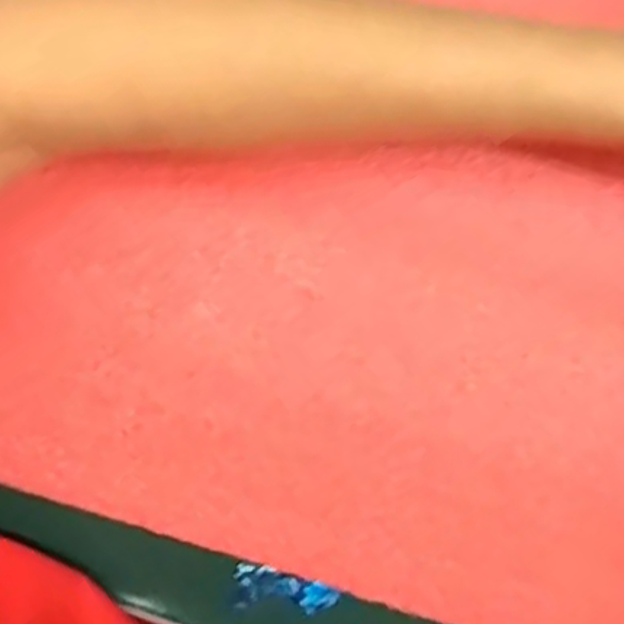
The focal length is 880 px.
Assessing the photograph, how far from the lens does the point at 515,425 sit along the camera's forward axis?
310mm

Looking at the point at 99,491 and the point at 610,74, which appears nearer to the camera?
the point at 610,74

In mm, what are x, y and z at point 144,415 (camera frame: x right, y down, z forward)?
(-57, 34, 306)

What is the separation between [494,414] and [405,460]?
0.03 metres

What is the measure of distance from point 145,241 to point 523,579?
170 mm

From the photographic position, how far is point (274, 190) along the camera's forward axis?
12.03 inches

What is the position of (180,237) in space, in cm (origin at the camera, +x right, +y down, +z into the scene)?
(-4.6, -2.6, 30.6)

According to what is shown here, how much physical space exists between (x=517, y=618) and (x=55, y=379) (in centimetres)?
17.3

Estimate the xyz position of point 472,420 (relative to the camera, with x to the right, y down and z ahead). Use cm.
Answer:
(5.4, 3.5, 30.9)

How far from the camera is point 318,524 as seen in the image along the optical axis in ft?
1.01

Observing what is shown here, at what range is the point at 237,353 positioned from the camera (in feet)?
1.01

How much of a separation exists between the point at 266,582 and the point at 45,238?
0.458 feet

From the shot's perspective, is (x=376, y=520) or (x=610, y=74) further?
(x=376, y=520)

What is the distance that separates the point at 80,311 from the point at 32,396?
33mm

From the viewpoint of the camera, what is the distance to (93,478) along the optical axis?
30.5cm

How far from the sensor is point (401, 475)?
309mm

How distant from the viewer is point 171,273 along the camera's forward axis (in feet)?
1.00

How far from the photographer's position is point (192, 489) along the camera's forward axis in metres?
0.31

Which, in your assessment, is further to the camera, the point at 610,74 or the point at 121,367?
the point at 121,367

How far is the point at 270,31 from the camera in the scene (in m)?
0.24

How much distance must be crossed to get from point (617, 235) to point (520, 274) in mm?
37
